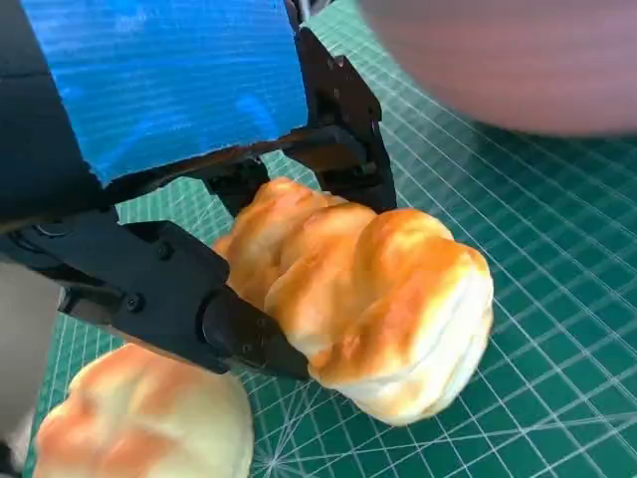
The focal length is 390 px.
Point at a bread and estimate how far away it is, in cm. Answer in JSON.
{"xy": [142, 413], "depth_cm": 12.1}
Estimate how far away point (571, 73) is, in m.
0.104
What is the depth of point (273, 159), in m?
0.255
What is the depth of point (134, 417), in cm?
12.0
